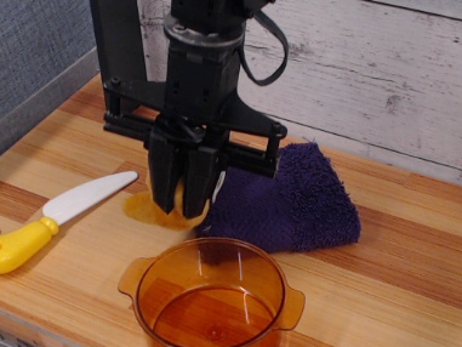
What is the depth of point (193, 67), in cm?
36.7
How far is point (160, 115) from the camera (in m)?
0.40
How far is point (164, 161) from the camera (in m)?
0.40
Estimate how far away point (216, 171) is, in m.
0.40
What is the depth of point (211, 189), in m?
0.41
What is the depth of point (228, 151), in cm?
39.9
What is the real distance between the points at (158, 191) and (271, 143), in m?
0.07
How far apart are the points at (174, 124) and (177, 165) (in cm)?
2.7
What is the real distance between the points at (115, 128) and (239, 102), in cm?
7.0
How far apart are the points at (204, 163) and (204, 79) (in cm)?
4.7
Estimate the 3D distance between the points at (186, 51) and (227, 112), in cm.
4.3
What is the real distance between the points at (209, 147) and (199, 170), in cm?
1.5
